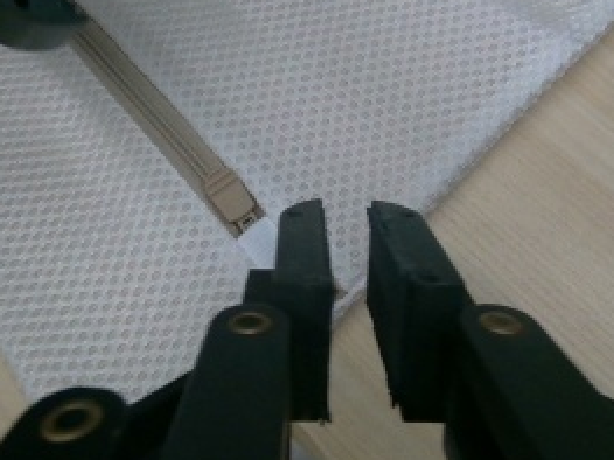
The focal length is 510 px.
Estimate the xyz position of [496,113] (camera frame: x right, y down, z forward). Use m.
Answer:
(0.059, -0.037, 0.158)

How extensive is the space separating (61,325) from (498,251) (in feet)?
0.430

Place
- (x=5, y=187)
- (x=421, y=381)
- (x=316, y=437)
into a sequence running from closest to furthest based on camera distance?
1. (x=421, y=381)
2. (x=316, y=437)
3. (x=5, y=187)

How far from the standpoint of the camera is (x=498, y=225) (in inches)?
5.97

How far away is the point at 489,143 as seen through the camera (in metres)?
0.157

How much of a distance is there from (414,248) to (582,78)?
0.403 ft

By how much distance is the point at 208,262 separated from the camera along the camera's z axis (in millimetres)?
153

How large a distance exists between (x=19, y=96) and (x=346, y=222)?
12.0 cm

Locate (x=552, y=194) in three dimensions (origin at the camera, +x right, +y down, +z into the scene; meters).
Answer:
(0.074, -0.011, 0.153)

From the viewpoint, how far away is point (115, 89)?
16.8cm

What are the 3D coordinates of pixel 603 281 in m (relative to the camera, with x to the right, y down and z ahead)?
(0.085, 0.015, 0.146)

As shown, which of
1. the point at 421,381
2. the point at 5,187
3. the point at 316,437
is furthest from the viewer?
the point at 5,187

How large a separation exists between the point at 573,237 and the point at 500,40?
6.7 cm

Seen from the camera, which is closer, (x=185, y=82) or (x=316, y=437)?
(x=316, y=437)

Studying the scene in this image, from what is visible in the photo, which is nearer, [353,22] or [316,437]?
[316,437]

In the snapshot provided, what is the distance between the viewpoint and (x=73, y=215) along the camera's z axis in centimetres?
15.9

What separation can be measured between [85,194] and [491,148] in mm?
129

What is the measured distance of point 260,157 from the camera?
15.9 centimetres

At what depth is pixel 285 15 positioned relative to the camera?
0.171m

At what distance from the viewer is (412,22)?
167 mm

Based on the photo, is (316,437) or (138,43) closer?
(316,437)

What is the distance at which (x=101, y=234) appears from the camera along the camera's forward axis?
6.17 inches

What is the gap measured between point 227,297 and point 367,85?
0.081m
